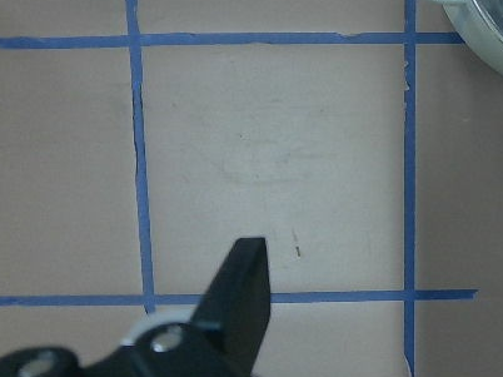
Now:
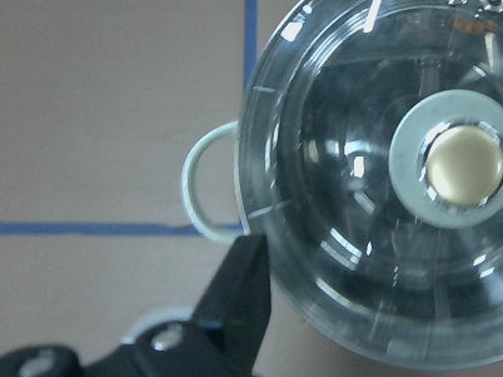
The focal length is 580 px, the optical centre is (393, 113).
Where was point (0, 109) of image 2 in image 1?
out of view
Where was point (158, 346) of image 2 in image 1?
on the gripper
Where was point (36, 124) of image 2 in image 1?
out of view
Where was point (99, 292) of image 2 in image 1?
[302, 89]
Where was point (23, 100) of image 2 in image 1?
out of view
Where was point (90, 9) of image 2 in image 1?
out of view
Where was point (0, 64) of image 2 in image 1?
out of view
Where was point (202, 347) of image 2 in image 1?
on the gripper
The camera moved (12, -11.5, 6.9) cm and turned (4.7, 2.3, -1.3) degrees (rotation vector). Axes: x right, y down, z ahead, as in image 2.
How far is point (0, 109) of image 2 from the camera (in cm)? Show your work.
In image 1: out of view, so can't triangulate
Depth by eye ≈ 42.6 cm
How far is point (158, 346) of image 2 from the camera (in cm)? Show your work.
In image 1: it moves with the camera, so can't triangulate
Depth by eye ≈ 9.7 cm
